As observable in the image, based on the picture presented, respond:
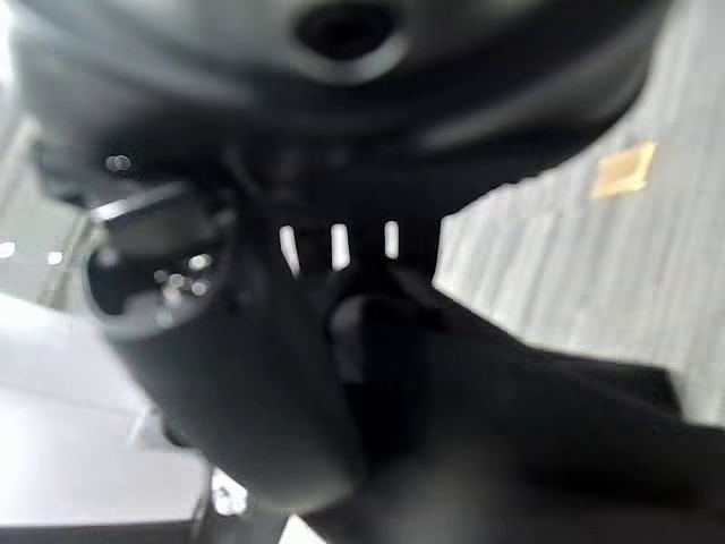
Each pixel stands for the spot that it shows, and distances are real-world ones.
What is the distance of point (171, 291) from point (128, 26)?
0.041 meters

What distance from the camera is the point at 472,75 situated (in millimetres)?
54

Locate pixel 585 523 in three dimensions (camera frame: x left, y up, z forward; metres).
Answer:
(-0.055, -0.059, 0.084)

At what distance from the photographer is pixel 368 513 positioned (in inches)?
3.54

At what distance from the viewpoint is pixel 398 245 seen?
0.445 ft

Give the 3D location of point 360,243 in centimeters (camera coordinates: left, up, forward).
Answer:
(0.0, 1.5, 13.1)

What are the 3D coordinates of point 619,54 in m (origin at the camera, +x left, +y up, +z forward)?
(-0.039, 0.034, 0.051)

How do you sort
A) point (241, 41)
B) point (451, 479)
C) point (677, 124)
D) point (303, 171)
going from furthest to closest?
point (677, 124) → point (451, 479) → point (303, 171) → point (241, 41)

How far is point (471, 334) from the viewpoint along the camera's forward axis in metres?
0.110

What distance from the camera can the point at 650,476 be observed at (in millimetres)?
86

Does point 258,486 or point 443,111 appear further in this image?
point 258,486

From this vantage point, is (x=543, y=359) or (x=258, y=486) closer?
(x=258, y=486)

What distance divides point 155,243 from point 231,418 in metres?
0.039

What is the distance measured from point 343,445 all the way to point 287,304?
42 millimetres

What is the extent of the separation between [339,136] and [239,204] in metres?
0.025

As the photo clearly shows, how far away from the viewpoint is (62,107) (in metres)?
0.054

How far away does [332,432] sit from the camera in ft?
0.278

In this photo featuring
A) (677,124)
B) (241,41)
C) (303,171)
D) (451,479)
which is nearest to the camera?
(241,41)

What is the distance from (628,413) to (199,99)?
12.1cm

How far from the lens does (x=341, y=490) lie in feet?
0.297

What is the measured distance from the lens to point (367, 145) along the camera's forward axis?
0.062 m

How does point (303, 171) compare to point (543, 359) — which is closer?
point (303, 171)

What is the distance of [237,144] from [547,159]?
6.4cm
